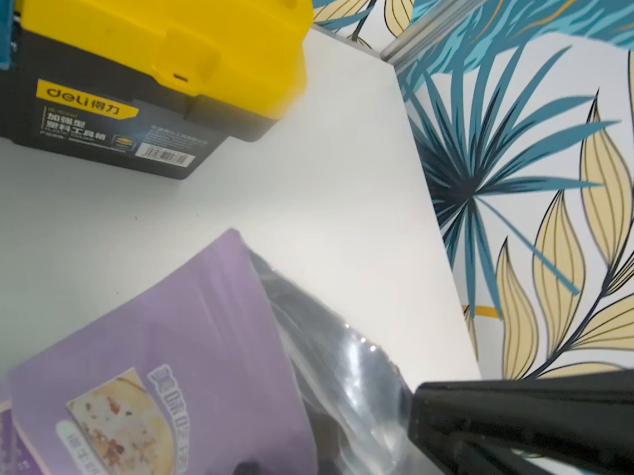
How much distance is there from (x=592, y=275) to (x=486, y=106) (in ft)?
0.912

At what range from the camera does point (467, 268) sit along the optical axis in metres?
0.649

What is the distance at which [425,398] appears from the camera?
0.381 feet

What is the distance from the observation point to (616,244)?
51.5 centimetres

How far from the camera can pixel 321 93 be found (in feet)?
1.719

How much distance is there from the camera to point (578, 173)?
0.543 metres

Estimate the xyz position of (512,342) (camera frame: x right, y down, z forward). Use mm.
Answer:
(300, 154, 599)

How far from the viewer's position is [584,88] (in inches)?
21.23

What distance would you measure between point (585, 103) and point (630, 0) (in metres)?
0.111

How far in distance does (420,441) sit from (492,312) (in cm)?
56.3

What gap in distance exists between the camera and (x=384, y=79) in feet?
2.149

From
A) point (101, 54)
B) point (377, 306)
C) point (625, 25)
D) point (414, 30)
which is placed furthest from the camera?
point (414, 30)

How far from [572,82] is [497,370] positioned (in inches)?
15.86

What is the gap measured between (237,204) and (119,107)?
0.506 feet

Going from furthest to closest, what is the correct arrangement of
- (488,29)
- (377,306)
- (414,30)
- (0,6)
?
(414,30)
(488,29)
(377,306)
(0,6)

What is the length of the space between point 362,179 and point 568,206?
28.5 centimetres

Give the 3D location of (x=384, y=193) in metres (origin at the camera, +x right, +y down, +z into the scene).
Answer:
(0.095, -0.057, 0.558)

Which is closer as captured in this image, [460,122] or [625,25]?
[625,25]

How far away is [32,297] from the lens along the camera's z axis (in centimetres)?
23.0

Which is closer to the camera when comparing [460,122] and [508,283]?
[508,283]

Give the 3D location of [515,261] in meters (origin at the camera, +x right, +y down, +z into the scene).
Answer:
(0.298, 0.036, 0.598)

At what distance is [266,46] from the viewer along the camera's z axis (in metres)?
0.206

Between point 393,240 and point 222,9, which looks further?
point 393,240
